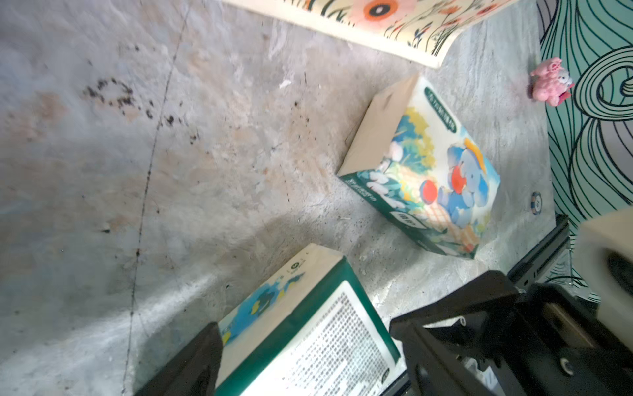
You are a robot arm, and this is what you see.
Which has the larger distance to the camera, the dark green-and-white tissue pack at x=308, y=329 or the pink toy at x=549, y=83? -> That's the pink toy.
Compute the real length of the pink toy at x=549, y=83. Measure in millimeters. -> It's about 72 millimeters long.
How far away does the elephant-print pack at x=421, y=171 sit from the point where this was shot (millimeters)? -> Estimated at 169 millimeters.
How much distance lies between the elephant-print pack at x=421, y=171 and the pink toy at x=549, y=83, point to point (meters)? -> Somewhere around 0.399 meters.
